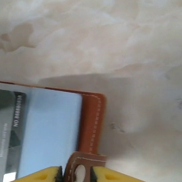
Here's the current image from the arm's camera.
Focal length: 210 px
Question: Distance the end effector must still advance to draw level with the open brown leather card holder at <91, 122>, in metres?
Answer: About 0.048m

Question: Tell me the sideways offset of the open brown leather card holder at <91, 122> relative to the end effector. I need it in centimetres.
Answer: 1.0cm to the right

